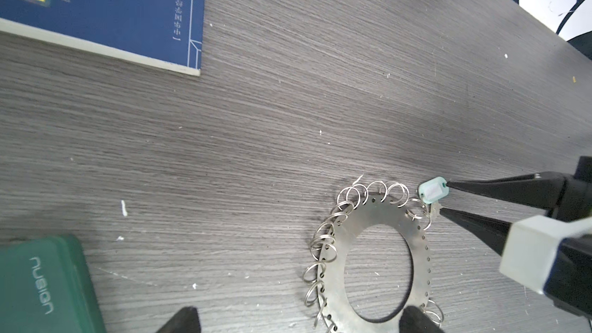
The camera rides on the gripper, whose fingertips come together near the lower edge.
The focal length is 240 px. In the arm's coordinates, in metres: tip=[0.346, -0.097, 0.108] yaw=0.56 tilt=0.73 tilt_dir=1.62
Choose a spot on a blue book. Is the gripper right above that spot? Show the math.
Blue book: pixel (141, 24)
Going straight down, the gripper lands at: (244, 277)
Offset right in the image ≈ -0.078 m
Offset up in the image ≈ 0.162 m
Image right, in the arm's axes = (cos(yaw), sin(yaw)) = (cos(0.56), sin(0.56)) = (0.847, 0.531)
Image up, in the arm's axes = (-sin(yaw), cos(yaw)) = (-0.531, 0.847)
Move = offset right · image right + offset up · image up = -0.078 · (0.847, 0.531) + 0.162 · (-0.531, 0.847) = (-0.152, 0.096) m
New position = tip + move = (0.346, -0.097) + (-0.152, 0.096) = (0.194, -0.001) m
Length of the move = √((-0.152)² + 0.096²) = 0.180 m
Lined up (within 0.02 m)? 0.180 ≥ 0.02, so no
